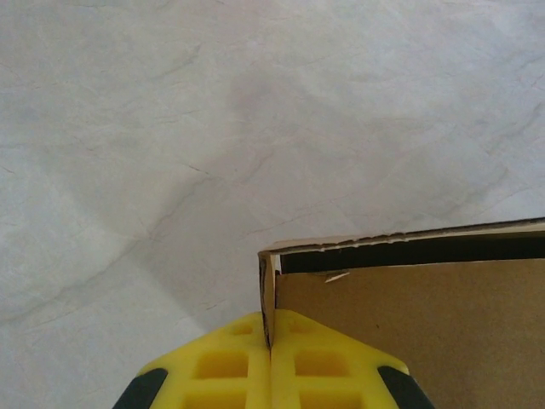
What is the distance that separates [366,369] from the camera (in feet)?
0.204

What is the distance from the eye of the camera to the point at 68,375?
0.222 meters

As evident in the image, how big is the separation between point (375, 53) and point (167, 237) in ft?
0.916

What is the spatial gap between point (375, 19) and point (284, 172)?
8.68 inches

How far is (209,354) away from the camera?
0.070 meters

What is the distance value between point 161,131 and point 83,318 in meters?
0.162

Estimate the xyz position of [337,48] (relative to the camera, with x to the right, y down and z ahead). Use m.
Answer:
(0.073, -0.164, 0.347)

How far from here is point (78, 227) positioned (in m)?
0.259

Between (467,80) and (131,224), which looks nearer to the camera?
(131,224)

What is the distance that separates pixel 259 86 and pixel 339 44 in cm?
10.3

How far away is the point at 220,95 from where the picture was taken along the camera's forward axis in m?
0.315

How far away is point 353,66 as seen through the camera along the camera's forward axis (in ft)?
1.112

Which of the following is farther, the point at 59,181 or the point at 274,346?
the point at 59,181

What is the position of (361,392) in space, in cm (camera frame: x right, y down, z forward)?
(1.6, 3.2, 5.7)

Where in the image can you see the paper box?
(409, 324)

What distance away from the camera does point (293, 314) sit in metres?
0.088

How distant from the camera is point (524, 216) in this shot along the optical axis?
286 mm

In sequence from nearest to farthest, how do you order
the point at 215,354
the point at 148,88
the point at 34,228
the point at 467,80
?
the point at 215,354
the point at 34,228
the point at 148,88
the point at 467,80
